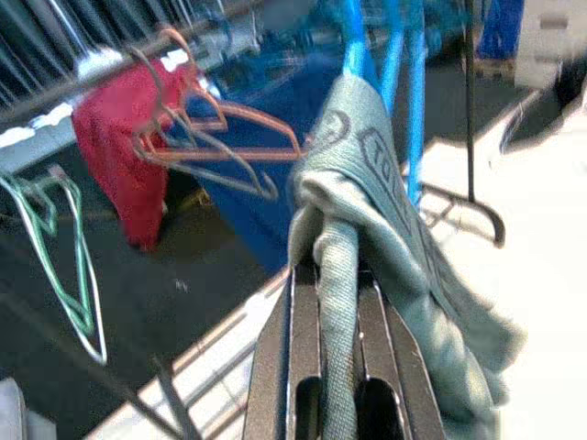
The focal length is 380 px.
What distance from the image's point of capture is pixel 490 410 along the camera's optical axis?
0.123 m

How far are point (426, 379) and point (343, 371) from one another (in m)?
0.015

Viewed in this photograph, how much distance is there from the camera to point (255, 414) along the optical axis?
62 mm

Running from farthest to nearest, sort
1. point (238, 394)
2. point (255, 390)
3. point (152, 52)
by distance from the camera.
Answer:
point (238, 394), point (152, 52), point (255, 390)

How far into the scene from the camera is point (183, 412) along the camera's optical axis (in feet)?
3.048

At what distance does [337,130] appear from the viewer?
0.112m

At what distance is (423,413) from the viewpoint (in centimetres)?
6.3

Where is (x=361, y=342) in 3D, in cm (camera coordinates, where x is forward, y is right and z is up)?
(7.2, 1.3, -2.4)

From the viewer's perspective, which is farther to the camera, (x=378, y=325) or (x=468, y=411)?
(x=468, y=411)

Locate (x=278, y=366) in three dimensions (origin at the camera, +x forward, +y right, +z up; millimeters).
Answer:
(68, -3, -27)

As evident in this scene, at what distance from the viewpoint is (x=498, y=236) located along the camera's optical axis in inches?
40.42

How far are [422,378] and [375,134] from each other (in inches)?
2.89

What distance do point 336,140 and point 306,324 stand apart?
5.5 cm

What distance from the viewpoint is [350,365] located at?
0.072 metres

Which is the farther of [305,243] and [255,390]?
[305,243]

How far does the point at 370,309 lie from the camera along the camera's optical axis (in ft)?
0.257

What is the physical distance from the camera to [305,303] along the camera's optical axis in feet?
0.260

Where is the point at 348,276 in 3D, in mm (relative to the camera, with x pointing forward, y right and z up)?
(79, 11, -12)

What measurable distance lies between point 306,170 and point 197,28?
1.169 feet

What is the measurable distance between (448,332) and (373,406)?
0.058 m

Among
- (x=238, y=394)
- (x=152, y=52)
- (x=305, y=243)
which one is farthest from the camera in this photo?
(x=238, y=394)

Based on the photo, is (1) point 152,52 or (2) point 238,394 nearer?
(1) point 152,52
